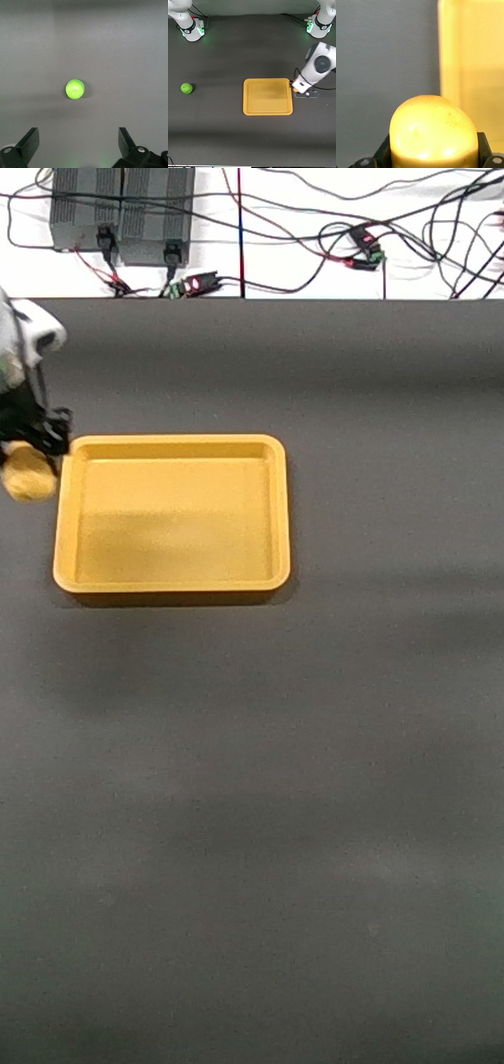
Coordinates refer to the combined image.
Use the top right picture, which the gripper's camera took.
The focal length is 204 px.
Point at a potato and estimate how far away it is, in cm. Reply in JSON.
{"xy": [432, 142], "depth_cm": 13.0}
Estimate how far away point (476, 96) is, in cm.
30.3
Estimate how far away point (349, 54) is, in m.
0.290
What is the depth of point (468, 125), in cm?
14.7
